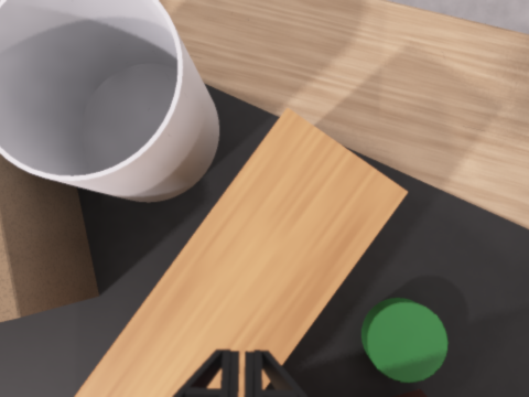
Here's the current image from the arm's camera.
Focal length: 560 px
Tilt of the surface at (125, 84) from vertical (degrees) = 90
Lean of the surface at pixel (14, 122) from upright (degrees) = 0
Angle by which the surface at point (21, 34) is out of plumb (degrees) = 0
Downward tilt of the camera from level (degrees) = 85
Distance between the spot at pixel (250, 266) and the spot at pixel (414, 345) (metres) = 0.11
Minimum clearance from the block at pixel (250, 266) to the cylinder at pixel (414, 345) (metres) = 0.03
